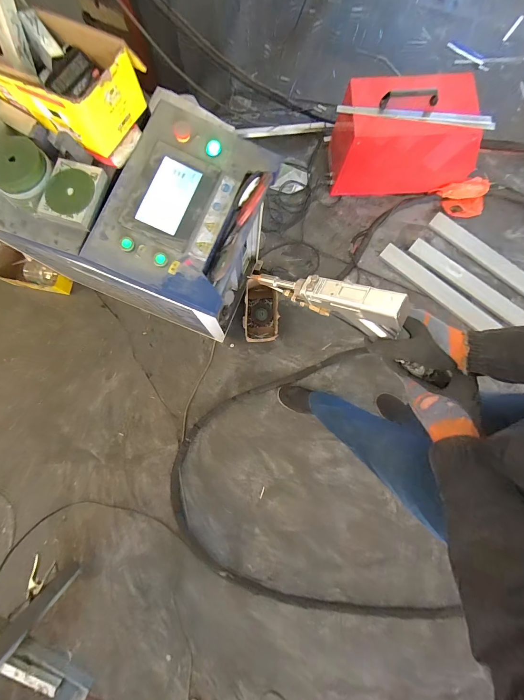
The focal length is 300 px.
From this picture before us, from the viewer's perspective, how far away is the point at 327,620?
1176mm

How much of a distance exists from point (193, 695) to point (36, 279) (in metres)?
1.641

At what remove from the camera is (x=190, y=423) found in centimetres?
121.7

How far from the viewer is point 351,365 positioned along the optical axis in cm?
126.5

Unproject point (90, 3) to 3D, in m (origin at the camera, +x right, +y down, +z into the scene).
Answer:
(-0.676, -1.365, 1.010)

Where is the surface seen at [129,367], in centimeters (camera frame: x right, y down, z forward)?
(-57.6, 6.2, 122.9)

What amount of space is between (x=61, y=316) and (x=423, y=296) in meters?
1.572

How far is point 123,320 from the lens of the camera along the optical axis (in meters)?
1.245

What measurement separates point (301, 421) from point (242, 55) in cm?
175.7

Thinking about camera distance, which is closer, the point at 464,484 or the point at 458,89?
the point at 464,484

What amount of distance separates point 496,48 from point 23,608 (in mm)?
3013

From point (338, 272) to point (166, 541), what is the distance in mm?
1291

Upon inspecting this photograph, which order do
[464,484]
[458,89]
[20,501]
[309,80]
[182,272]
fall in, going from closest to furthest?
1. [464,484]
2. [182,272]
3. [458,89]
4. [20,501]
5. [309,80]

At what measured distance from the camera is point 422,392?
0.461 meters

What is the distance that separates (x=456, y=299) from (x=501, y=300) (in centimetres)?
17.2

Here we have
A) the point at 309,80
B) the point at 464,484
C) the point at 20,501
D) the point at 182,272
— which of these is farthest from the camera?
the point at 309,80

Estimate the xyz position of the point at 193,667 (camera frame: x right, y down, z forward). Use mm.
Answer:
(-258, 1127, 1133)

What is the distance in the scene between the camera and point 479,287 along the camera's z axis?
1319mm

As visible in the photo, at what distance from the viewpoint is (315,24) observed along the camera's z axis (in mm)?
1393

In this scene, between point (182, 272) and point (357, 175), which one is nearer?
point (182, 272)

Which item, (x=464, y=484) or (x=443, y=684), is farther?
(x=443, y=684)

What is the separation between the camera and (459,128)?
3.376 feet

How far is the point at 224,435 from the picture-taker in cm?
122.4
